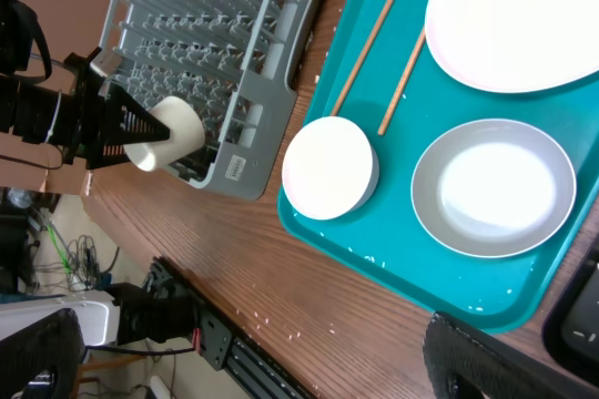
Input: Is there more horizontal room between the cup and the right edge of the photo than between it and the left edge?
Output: yes
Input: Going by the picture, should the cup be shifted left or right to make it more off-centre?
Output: left
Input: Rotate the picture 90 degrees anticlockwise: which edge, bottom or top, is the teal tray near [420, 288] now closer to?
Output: top
